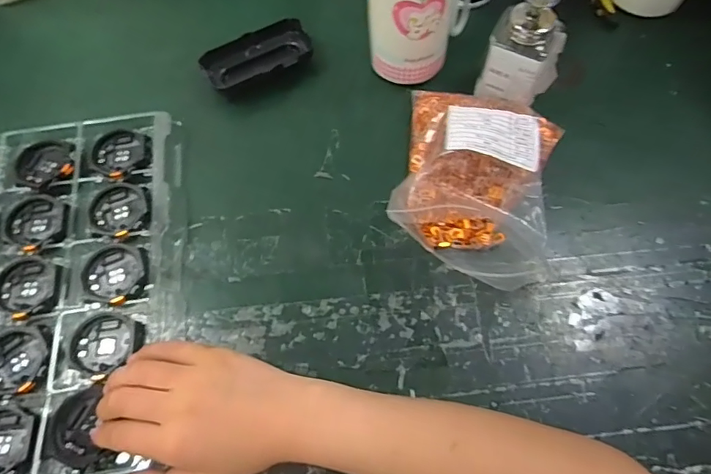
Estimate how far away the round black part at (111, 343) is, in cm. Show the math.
Edge pixels: (82, 375), (143, 325)
True size ≈ 6.1 cm
Size in the image = √((143 - 82)² + (375 - 325)²) = 79 px
Focal length ≈ 490 px
Distance = focal length × true size / size in the image = 490 × 6.1 / 79 = 37.8 cm
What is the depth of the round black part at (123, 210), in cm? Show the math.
Edge pixels: (88, 210), (149, 210)
True size ≈ 5.3 cm
Size in the image = 149 - 88 = 61 px
Distance = focal length × true size / size in the image = 490 × 5.3 / 61 = 42.6 cm
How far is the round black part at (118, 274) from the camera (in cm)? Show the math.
Edge pixels: (80, 276), (148, 275)
True size ≈ 5.5 cm
Size in the image = √((148 - 80)² + (276 - 275)²) = 68 px
Distance = focal length × true size / size in the image = 490 × 5.5 / 68 = 39.6 cm
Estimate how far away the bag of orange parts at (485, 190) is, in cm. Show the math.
Edge pixels: (493, 98), (468, 275)
True size ≈ 15.3 cm
Size in the image = √((493 - 468)² + (275 - 98)²) = 179 px
Distance = focal length × true size / size in the image = 490 × 15.3 / 179 = 41.9 cm
